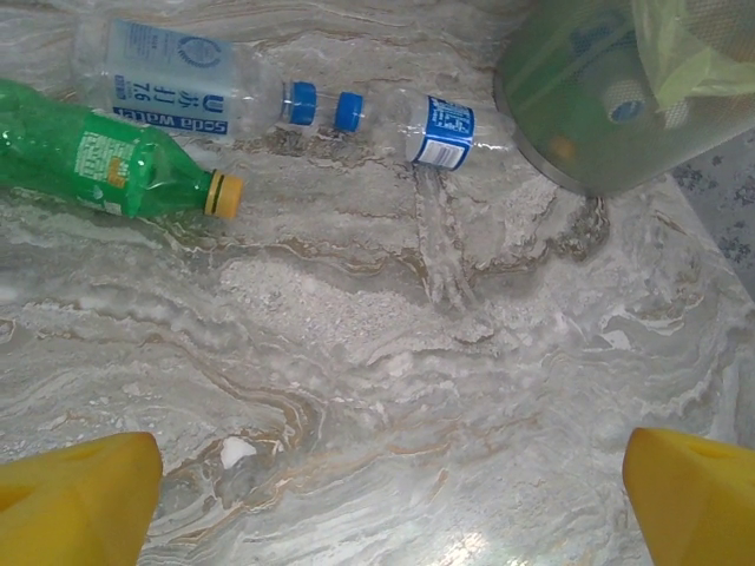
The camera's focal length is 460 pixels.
> Which vertical edge of the picture, right or left, is furthest from the bottle at pixel x=116, y=165? Answer in JSON.
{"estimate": "right"}
> If a cover slid in from the right edge of the image, would the blue label at pixel x=450, y=130 be hidden before or after the bottle at pixel x=116, y=165? Answer in JSON.
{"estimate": "before"}
